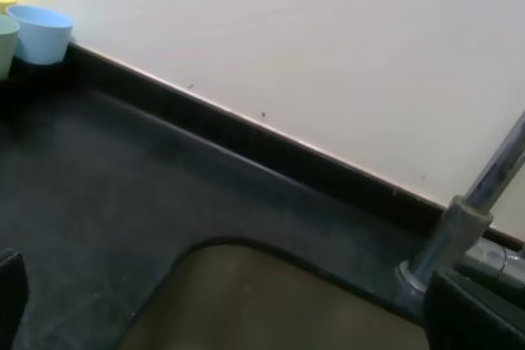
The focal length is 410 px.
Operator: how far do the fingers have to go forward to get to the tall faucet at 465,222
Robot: 23 cm
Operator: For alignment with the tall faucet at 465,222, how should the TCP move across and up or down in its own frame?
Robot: right 22 cm; down 17 cm
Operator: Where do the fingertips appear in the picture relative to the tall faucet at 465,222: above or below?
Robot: below
